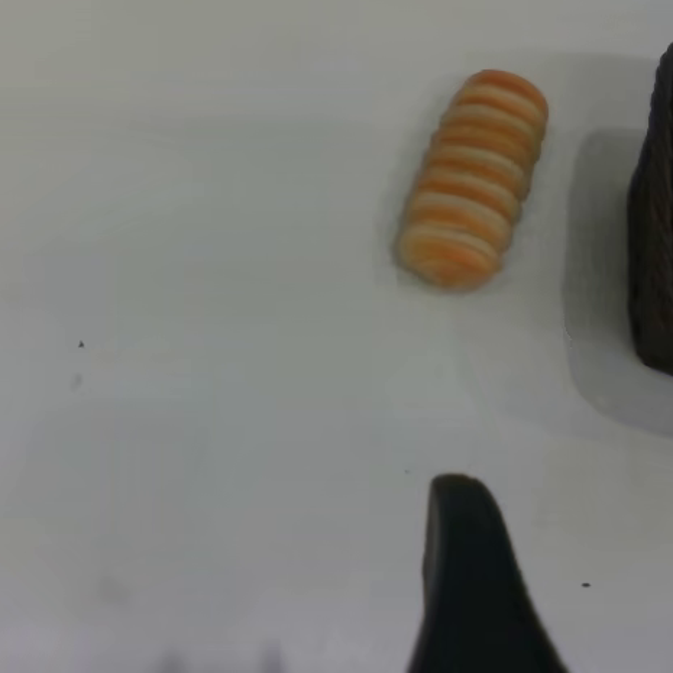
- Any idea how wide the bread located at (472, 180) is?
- 6.4 centimeters
